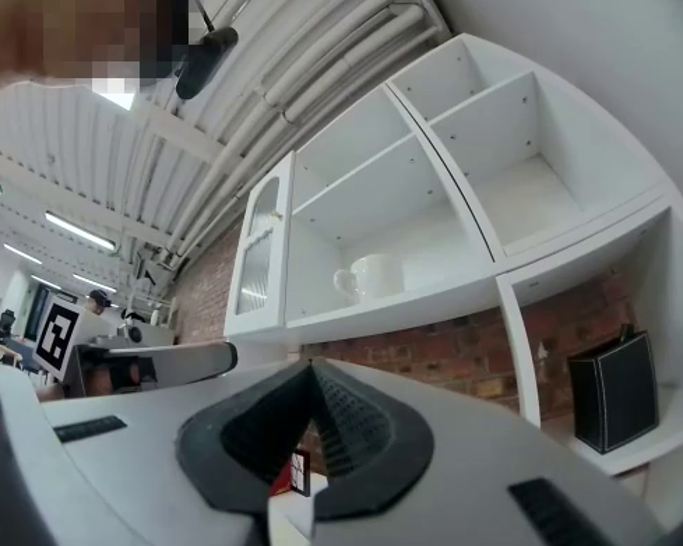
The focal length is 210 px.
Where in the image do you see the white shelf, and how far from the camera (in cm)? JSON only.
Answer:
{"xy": [422, 302], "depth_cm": 32.1}

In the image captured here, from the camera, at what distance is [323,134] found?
65.1 cm

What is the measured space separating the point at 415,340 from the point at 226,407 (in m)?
0.584

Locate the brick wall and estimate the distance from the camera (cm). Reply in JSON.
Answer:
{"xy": [450, 353], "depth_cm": 50.7}

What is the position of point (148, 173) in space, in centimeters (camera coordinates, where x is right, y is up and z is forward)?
(-203.8, 104.0, 154.3)

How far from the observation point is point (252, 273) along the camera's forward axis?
0.619 meters

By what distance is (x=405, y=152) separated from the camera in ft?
1.387

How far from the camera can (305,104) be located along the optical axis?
0.998 m

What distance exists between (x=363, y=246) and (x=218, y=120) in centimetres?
168.0

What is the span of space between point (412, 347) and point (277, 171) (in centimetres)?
76.2

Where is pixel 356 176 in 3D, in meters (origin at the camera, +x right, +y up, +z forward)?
(0.041, 0.231, 0.478)

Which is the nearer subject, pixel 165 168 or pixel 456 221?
pixel 456 221

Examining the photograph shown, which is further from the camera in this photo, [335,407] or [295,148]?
[295,148]

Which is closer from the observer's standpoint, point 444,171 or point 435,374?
point 444,171

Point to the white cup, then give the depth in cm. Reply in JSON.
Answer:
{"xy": [376, 273], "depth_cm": 37.3}

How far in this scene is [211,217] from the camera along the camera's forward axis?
70.58 inches

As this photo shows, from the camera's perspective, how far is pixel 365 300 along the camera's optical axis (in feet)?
1.228

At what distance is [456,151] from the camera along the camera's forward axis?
1.372 feet

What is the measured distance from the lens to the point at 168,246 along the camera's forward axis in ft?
6.920

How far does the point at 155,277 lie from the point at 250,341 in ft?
10.764
